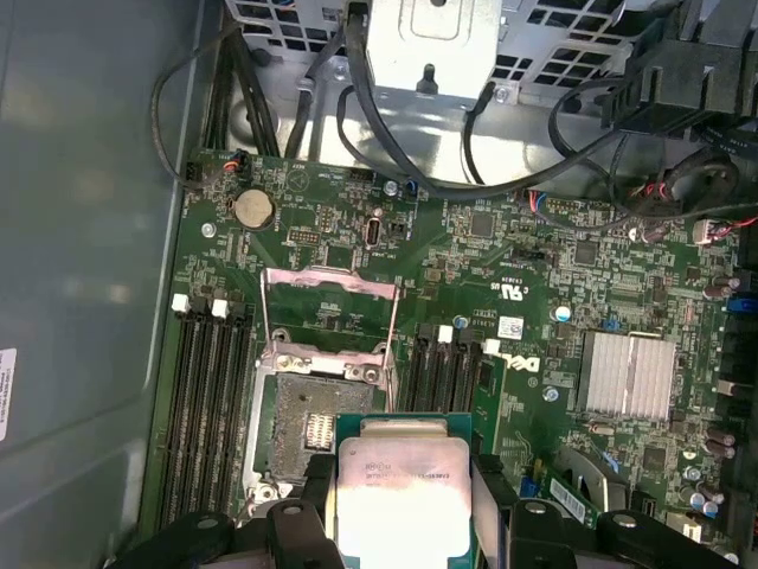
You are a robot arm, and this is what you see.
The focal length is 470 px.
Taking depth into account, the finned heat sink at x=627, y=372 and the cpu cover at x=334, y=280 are 16 cm apart.
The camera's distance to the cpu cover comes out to 25 cm.
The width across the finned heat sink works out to 5 cm.
